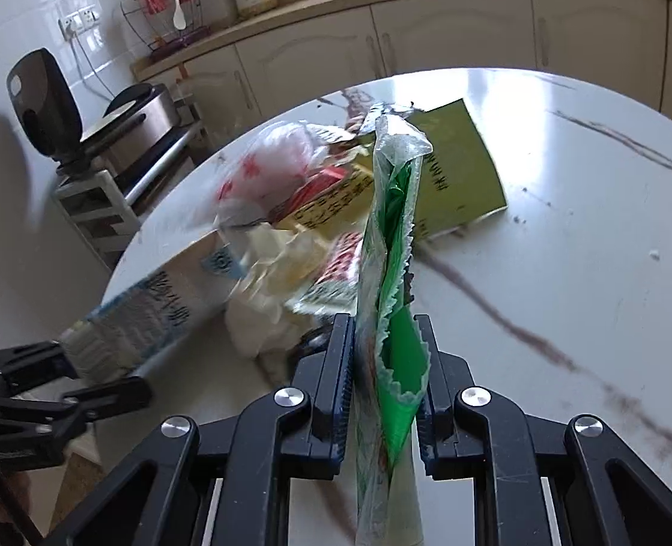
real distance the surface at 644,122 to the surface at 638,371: 10.7 in
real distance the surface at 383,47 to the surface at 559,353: 38.8 in
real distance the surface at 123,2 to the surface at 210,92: 22.6 in
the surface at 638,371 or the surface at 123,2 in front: the surface at 638,371
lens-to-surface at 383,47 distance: 34.9 in
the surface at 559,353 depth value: 6.2 in
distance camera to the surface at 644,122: 9.6 in
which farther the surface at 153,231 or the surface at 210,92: the surface at 210,92
